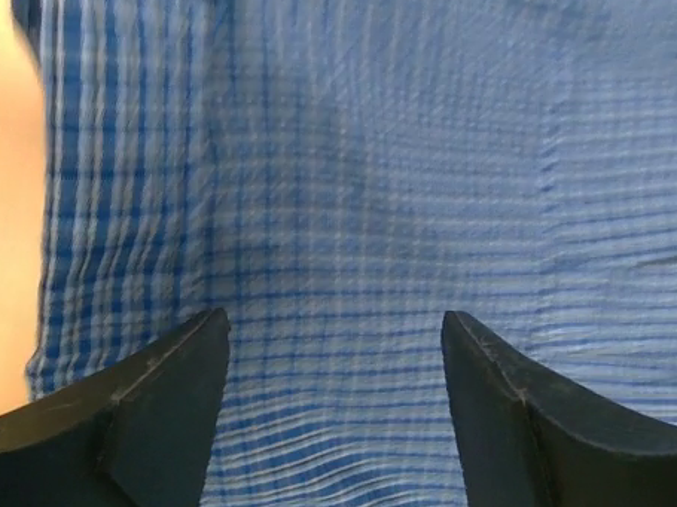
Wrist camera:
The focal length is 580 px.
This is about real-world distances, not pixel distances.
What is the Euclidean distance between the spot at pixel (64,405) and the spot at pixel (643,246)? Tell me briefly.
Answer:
Just about 8.5 inches.
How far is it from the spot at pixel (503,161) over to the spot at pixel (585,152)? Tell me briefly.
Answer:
~1.3 inches
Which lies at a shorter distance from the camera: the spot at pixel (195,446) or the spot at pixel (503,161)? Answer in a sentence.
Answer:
The spot at pixel (195,446) is in front.
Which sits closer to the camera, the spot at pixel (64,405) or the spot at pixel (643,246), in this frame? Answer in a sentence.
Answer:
It looks like the spot at pixel (64,405) is nearer.
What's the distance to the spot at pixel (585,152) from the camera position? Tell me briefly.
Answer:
Around 8.3 inches.
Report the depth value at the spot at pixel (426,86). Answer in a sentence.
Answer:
The depth is 7.5 inches.
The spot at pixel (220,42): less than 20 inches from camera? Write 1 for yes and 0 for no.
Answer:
1
